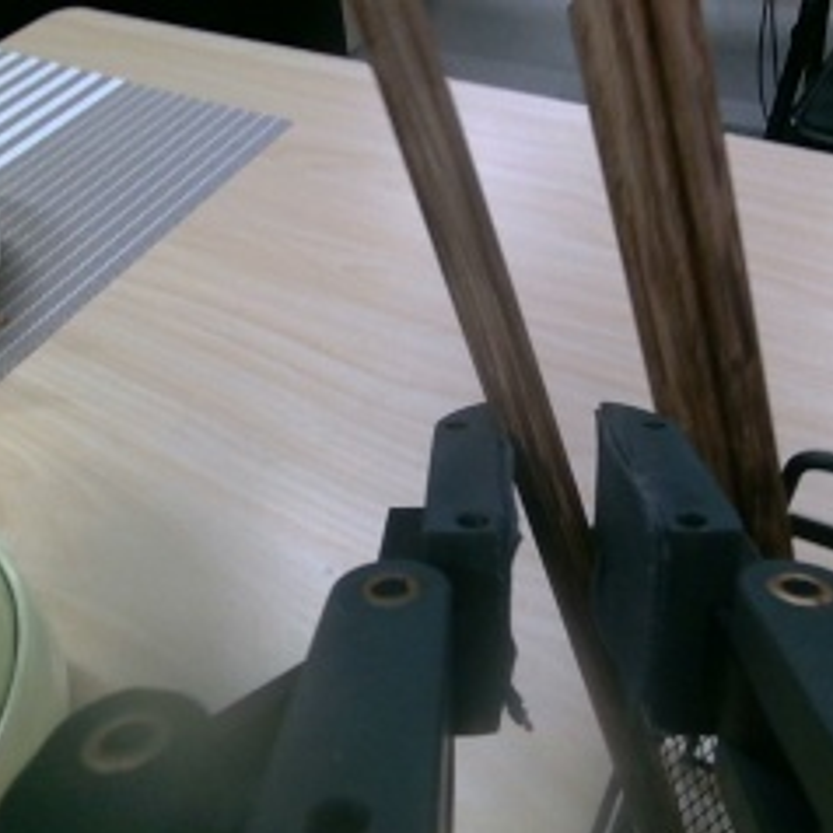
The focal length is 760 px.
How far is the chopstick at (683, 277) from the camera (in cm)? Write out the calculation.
Real size: about 1.7 cm
Opposite edges: (632, 288), (742, 266)
Size in pixels = sqrt((742 - 632)^2 + (288 - 266)^2) = 112 px
Distance = focal length * real size / size in pixels = 760 * 1.7 / 112 = 11.5 cm
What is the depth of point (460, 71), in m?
1.754
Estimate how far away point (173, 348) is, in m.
0.355
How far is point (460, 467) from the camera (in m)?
0.091
